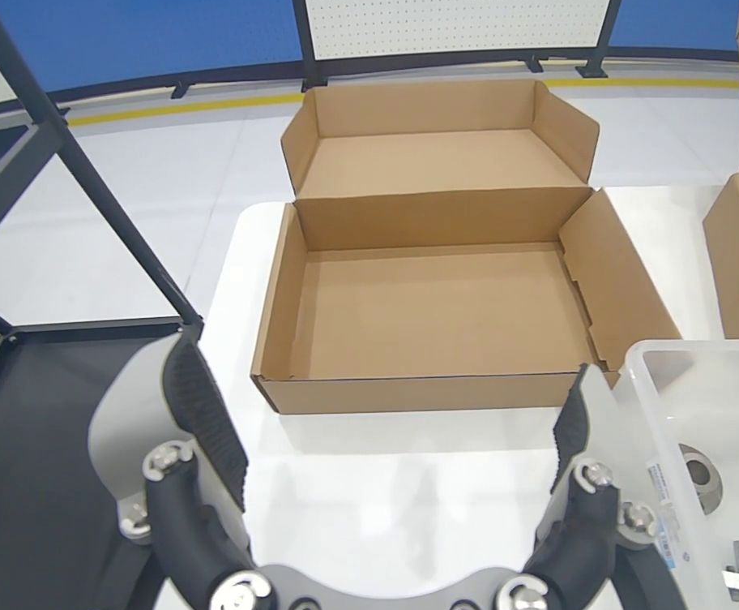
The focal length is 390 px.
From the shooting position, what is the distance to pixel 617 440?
8.9 centimetres

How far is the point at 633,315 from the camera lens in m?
0.32

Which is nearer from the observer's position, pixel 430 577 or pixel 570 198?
pixel 430 577

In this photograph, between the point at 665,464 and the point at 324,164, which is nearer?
the point at 665,464

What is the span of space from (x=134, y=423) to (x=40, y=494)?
1.916ft

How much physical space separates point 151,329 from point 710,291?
2.421 feet

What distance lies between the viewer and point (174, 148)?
1.41 meters

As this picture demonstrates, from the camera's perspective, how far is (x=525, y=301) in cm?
38.9

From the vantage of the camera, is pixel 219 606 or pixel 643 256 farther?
pixel 643 256

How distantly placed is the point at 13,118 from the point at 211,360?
302 mm

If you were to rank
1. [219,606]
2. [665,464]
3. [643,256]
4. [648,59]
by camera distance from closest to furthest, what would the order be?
[219,606] < [665,464] < [643,256] < [648,59]

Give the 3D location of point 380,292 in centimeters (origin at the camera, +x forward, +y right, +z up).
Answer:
(40.2, 1.1, 1.2)

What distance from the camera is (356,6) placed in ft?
4.88

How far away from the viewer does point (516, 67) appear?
5.643 ft

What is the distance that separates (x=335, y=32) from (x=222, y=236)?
0.95 meters

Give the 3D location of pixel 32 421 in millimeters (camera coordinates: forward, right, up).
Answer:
(535, -503, -170)

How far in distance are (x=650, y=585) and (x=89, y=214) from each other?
1566 mm

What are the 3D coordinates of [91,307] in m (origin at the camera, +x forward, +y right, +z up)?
(1.030, -0.758, -0.005)

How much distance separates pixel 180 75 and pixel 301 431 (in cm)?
174.9

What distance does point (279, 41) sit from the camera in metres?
1.54

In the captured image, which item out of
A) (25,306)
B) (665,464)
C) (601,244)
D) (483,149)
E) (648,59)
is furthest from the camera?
(648,59)

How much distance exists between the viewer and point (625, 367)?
247 millimetres

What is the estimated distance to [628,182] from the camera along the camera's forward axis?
1300 mm
